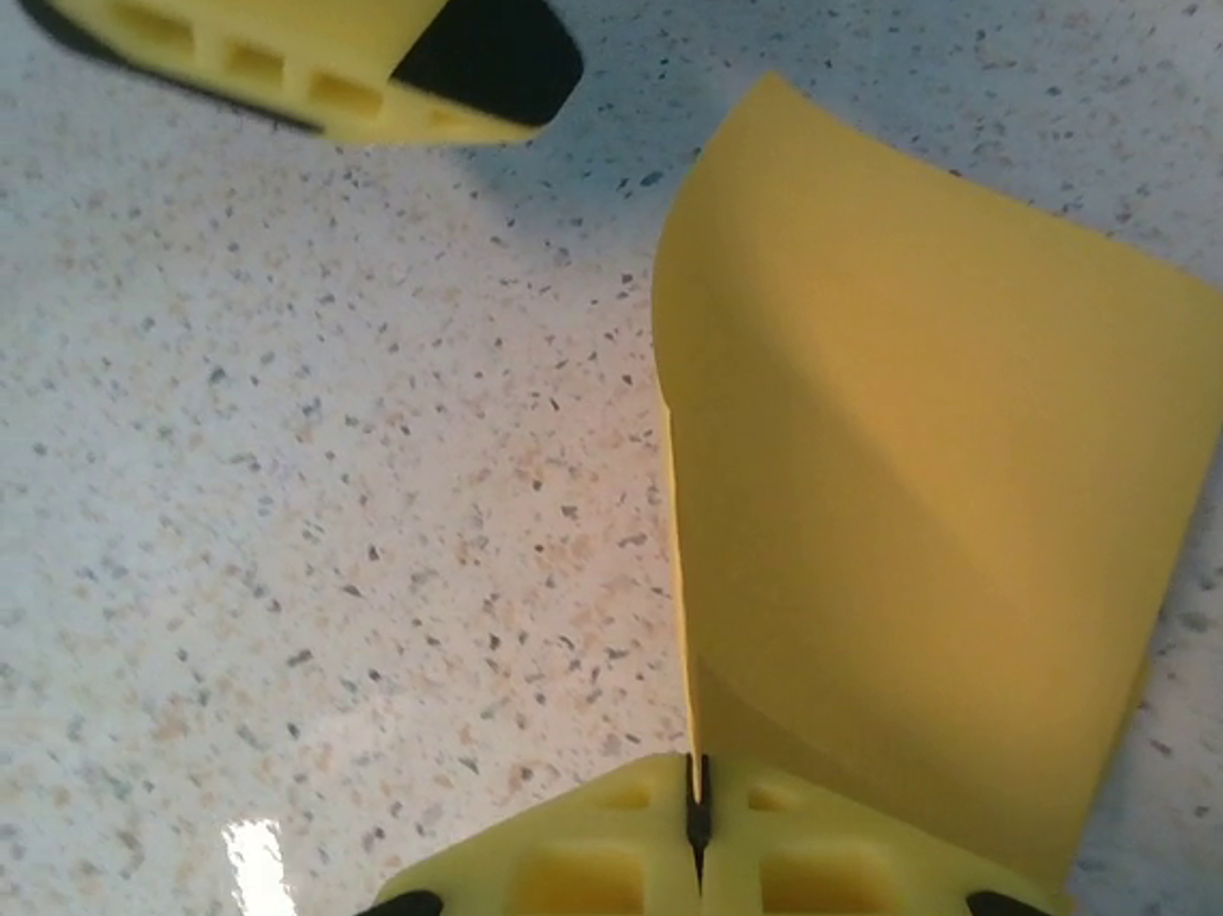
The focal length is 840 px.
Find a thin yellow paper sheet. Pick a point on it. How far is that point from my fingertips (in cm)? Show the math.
Where the fingertips would meet: at (702, 803), depth ≈ 9.3 cm
Thin yellow paper sheet: at (947, 402), depth ≈ 14.1 cm
Ahead = object depth - fingertip depth = 14.1 - 9.3 = 4.8 cm
Right of the fingertips ≈ 4.2 cm
Down from the fingertips ≈ -5.0 cm
Distance = sqrt(ahead^2 + right^2 + down^2) = sqrt(4.8^2 + 4.2^2 + (-5.0)^2) = 8.1 cm
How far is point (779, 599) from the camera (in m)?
0.13
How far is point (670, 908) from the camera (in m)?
0.06
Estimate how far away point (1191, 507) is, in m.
0.13
